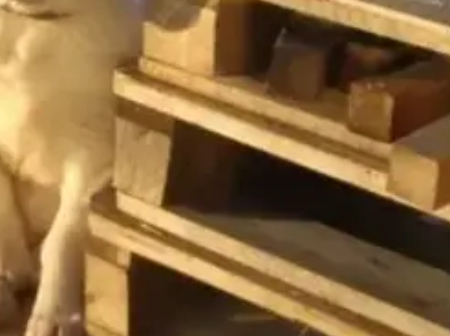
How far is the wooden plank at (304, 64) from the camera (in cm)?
227.7
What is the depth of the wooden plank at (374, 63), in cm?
228.5
